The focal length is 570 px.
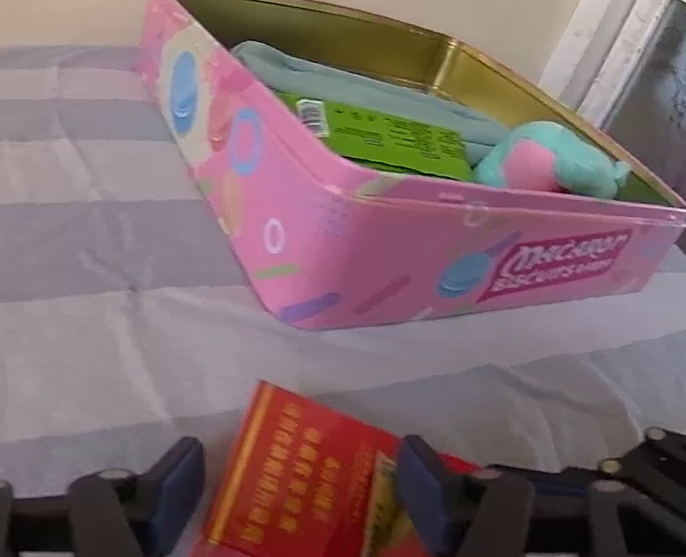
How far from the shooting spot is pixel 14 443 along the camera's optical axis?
0.14 metres

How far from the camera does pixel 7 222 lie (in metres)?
0.20

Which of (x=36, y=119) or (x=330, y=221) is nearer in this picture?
(x=330, y=221)

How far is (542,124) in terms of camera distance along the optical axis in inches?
12.49

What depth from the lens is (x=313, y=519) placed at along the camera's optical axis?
13.1 centimetres

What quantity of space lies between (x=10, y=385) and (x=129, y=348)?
0.04 m

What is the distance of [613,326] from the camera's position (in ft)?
1.01

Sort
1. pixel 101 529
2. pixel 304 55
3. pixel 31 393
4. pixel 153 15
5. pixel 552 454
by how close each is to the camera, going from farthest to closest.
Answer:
pixel 304 55, pixel 153 15, pixel 552 454, pixel 31 393, pixel 101 529

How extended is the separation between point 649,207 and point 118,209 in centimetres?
27.4

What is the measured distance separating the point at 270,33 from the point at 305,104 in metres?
0.17

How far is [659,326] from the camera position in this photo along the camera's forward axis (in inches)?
13.22

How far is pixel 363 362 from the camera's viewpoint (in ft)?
0.70

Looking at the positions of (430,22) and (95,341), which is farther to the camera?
(430,22)

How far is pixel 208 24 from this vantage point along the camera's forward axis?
0.39 meters

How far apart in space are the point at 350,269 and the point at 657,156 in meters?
0.56

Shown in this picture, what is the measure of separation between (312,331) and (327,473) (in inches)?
3.17

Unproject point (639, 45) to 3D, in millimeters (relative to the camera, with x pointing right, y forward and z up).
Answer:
(359, 580, 284)

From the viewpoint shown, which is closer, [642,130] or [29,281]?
[29,281]

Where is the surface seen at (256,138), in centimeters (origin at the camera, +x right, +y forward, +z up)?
(-3.2, 21.1, 5.3)

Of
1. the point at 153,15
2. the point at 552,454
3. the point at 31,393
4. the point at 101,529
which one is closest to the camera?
the point at 101,529

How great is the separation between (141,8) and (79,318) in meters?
0.32

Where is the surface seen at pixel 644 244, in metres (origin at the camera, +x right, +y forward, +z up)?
(0.184, 0.313, 0.023)

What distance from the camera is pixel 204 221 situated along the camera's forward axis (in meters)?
0.25
